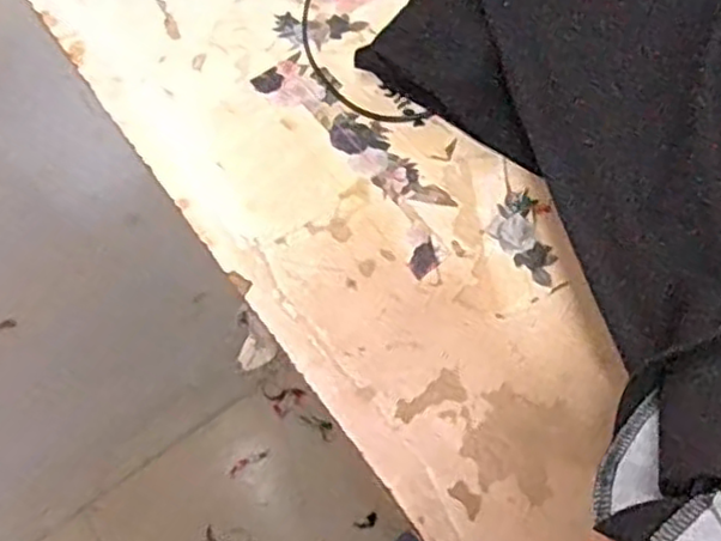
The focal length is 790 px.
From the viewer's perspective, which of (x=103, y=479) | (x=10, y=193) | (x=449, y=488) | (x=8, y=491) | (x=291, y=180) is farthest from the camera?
(x=103, y=479)

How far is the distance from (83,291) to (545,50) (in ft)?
1.83

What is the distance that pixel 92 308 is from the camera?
0.87 m

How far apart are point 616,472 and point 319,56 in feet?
1.15

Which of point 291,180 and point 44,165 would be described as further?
point 44,165

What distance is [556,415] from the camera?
0.40 metres

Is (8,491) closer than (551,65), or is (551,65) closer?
(551,65)

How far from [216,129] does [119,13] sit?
0.12 m

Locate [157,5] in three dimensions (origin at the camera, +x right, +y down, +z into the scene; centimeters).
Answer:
(-13.6, -18.1, 55.1)

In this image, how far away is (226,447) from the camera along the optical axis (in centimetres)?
118.4

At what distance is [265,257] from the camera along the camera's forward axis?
0.46m

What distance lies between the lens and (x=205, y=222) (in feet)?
1.55

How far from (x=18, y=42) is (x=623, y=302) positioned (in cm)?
47.1

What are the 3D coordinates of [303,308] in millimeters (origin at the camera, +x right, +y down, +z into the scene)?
(-29, 20, 443)

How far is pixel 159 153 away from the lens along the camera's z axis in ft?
1.64

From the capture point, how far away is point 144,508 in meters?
1.16

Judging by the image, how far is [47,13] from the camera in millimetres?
547

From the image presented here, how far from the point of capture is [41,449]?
1.01m

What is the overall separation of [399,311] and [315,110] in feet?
0.48

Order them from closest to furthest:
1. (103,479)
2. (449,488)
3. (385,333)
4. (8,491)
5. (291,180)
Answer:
(449,488)
(385,333)
(291,180)
(8,491)
(103,479)

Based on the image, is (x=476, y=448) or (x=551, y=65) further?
(x=551, y=65)

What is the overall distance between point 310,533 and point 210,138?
2.543 feet

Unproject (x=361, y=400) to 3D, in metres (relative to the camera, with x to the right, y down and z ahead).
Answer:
(0.002, 0.066, 0.416)
